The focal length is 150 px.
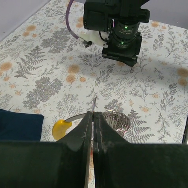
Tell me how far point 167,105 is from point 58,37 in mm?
463

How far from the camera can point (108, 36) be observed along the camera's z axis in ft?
1.271

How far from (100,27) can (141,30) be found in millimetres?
341

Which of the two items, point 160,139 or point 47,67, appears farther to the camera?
point 47,67

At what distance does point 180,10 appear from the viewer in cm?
61.1

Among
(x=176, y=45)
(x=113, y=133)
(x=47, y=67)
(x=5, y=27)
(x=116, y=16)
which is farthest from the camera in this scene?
(x=5, y=27)

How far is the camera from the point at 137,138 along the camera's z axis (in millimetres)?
378

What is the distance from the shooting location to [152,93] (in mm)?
447

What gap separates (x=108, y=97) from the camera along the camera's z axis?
17.52 inches

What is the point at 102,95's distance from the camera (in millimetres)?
449

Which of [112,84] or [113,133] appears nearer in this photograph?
[113,133]

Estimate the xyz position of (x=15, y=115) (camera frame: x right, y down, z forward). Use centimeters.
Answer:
(-19.8, 5.4, 38.5)

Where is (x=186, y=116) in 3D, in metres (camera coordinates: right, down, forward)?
(0.251, 0.061, 0.404)

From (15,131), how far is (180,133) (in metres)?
0.407

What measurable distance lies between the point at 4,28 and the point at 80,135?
70.7 centimetres

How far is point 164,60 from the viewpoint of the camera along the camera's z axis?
1.684 ft

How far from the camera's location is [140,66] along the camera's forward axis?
1.654 feet
